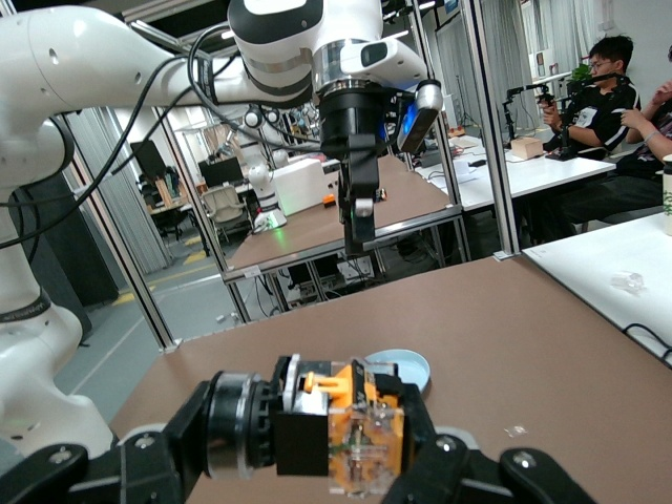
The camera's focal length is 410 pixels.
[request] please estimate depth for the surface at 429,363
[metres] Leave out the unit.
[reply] 0.879
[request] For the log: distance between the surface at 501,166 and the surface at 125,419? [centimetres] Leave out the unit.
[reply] 121.5
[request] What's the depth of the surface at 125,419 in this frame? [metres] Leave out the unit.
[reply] 1.012
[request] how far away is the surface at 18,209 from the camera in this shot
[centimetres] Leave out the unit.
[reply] 59.2
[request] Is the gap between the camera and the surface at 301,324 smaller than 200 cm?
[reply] yes
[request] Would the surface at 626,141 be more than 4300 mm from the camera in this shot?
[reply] no
